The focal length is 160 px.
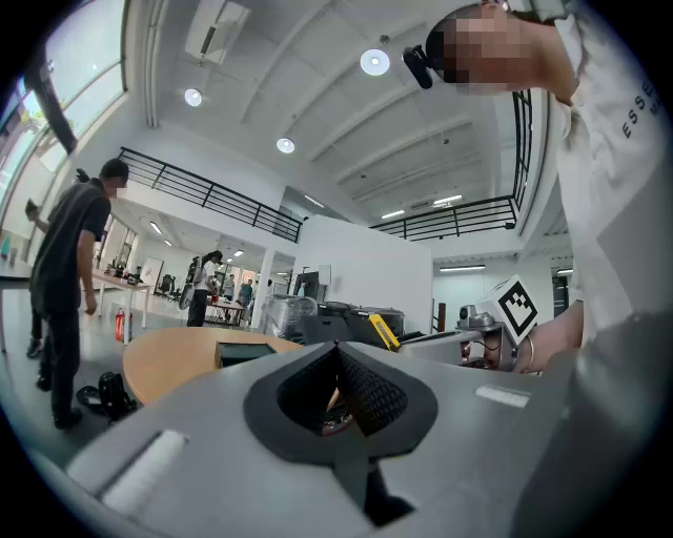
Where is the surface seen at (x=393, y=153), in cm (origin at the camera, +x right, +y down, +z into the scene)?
(192.9, -379.5, 452.3)

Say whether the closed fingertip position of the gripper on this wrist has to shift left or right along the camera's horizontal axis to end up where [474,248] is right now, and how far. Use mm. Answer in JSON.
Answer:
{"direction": "right", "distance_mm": 3284}

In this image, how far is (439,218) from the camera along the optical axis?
12.249ft

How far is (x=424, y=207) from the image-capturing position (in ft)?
19.968

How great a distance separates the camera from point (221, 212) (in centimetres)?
354.2

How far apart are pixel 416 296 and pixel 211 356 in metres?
2.316

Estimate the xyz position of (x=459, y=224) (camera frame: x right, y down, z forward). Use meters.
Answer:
(3.230, -1.110, 3.512)

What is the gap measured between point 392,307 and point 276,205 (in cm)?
451.8

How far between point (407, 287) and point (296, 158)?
19.045 ft

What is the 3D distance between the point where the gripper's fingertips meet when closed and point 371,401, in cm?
4.8

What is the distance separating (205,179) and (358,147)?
4.736m

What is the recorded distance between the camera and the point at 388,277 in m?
2.503

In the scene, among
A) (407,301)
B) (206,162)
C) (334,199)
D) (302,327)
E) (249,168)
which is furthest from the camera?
(334,199)

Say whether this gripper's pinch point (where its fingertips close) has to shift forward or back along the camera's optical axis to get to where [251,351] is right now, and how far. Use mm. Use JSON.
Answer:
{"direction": "forward", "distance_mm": 474}

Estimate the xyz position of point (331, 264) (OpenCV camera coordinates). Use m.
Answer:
(-0.108, -0.047, 3.593)

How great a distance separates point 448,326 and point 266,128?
7.785m

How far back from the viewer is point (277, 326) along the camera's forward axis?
5.094ft

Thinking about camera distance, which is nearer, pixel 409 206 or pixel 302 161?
pixel 302 161

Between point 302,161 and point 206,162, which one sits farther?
point 302,161

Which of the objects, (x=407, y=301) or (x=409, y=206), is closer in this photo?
(x=407, y=301)

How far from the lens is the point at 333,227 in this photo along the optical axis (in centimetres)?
386.8

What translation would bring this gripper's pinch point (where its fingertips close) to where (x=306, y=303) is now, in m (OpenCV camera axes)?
(-0.348, 0.366, 1.647)

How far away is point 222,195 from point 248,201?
2.488 ft

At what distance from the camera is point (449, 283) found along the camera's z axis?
3817 mm

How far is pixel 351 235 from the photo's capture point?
335.5cm

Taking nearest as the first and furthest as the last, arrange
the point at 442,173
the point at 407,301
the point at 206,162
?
1. the point at 407,301
2. the point at 206,162
3. the point at 442,173

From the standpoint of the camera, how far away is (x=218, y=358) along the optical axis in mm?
487
